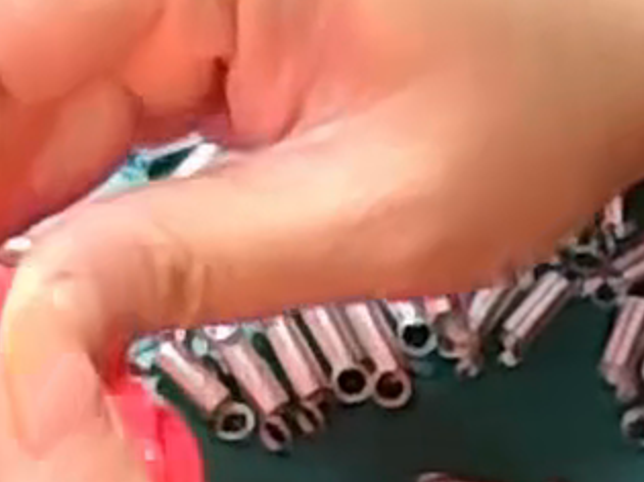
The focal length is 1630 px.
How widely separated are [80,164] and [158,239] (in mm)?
21

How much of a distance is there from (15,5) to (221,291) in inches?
1.75

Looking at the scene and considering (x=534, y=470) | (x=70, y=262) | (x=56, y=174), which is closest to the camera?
(x=70, y=262)

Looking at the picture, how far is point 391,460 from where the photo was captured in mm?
305

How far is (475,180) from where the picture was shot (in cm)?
21.4

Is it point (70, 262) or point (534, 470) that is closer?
point (70, 262)

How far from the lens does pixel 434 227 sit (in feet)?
0.697

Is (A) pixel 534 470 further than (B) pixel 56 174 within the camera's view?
Yes

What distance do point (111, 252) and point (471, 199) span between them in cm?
4.9

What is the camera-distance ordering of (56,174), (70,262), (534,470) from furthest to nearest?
(534,470), (56,174), (70,262)

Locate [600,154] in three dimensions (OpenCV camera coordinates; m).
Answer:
(0.039, -0.012, 0.234)

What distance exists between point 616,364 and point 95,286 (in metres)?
0.146

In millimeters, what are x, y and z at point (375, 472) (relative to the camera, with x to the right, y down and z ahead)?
(9, 42, 303)

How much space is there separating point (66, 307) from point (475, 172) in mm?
58

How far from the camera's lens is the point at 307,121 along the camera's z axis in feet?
0.708

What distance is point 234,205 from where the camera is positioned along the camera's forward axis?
0.206 m

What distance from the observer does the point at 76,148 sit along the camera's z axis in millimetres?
213

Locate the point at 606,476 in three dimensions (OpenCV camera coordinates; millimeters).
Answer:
(51, 43, 308)

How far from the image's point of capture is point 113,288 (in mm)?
196

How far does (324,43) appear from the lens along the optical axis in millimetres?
208

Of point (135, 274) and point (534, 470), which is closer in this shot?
point (135, 274)

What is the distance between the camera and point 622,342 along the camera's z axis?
315 mm
